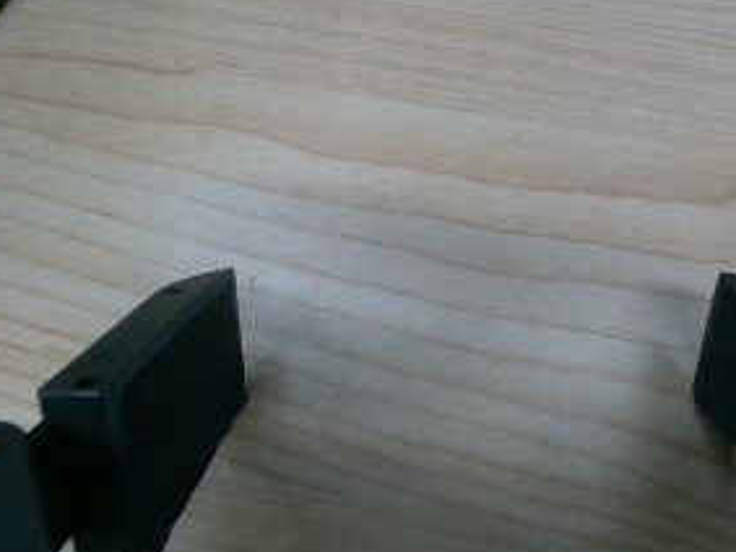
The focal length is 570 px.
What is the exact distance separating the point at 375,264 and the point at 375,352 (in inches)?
0.73

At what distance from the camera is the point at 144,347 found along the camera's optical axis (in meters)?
0.07

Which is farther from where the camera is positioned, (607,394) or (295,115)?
(295,115)

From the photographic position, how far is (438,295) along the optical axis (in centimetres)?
10.8

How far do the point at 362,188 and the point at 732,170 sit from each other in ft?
0.26

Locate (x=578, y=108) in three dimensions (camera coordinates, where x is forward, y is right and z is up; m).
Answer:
(0.127, 0.049, 0.039)

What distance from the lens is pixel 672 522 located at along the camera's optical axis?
8.6 cm

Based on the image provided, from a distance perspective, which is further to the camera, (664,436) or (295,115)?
(295,115)

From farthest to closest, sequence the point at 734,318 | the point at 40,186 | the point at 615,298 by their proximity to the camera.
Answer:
the point at 40,186
the point at 615,298
the point at 734,318

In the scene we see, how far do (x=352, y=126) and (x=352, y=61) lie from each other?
21mm

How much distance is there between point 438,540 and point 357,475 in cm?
1.6

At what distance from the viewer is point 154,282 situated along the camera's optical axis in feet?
0.38

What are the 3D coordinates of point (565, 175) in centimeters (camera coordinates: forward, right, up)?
(11.9, 4.3, 2.2)

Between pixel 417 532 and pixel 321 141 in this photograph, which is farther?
pixel 321 141

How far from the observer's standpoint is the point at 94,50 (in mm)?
147

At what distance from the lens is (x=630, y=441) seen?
3.63 inches

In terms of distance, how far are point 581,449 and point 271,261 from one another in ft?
0.22

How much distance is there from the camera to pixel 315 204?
0.12 metres

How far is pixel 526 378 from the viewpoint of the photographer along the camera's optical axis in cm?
9.9

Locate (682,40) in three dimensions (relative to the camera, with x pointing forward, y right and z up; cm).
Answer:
(13.5, 7.9, 5.9)

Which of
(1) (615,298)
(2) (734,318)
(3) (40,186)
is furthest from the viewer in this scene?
(3) (40,186)

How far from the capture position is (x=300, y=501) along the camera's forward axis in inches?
3.65

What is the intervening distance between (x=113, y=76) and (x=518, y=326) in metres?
0.11
